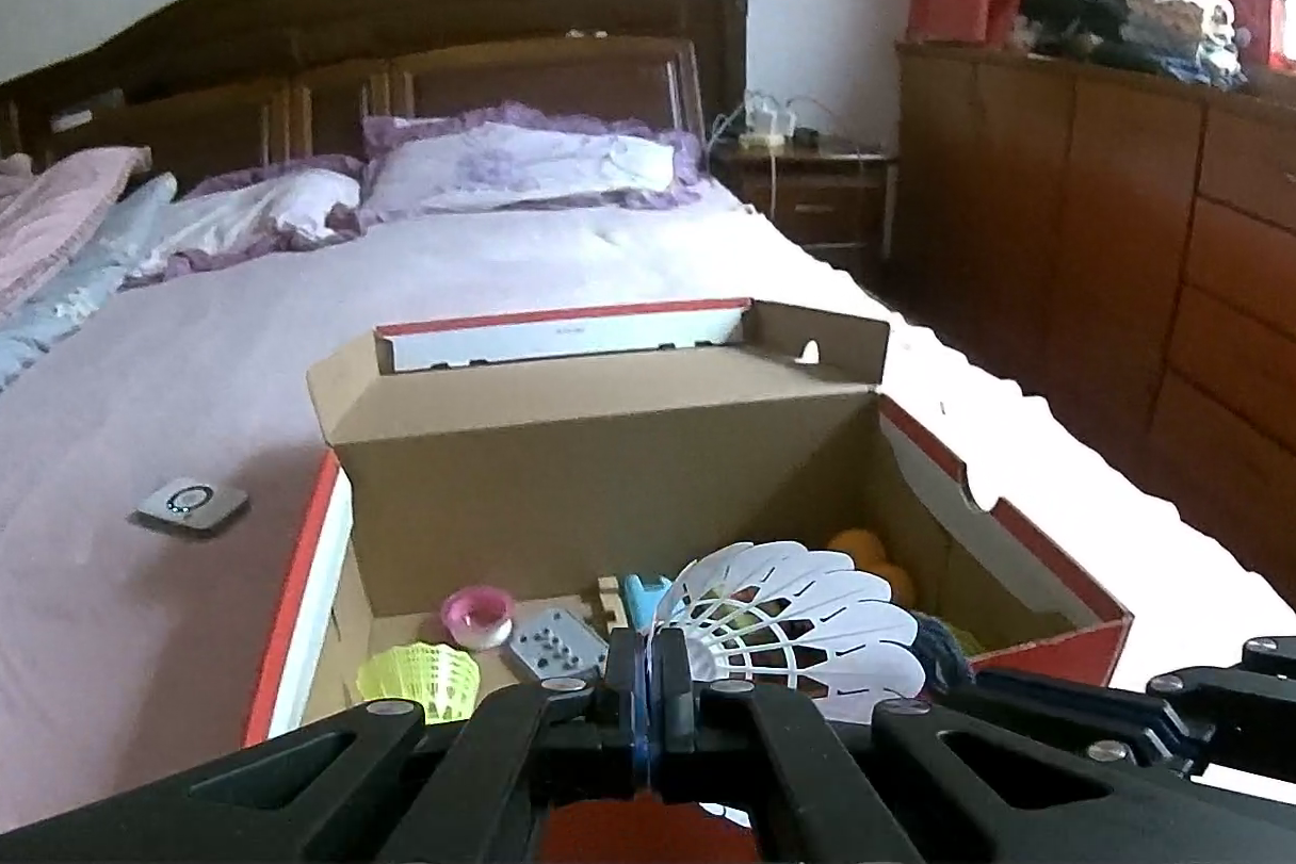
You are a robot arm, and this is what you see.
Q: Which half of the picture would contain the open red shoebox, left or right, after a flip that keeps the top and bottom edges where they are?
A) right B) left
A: B
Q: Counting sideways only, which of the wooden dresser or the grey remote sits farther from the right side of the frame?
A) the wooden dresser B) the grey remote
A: B
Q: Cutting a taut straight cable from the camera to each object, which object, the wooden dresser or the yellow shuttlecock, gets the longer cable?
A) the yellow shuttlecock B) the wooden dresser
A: B
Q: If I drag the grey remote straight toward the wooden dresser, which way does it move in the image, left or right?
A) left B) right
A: B
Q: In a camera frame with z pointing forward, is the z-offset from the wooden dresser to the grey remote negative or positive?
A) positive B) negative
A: B
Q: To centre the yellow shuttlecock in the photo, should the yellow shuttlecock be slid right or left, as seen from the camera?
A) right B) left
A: A
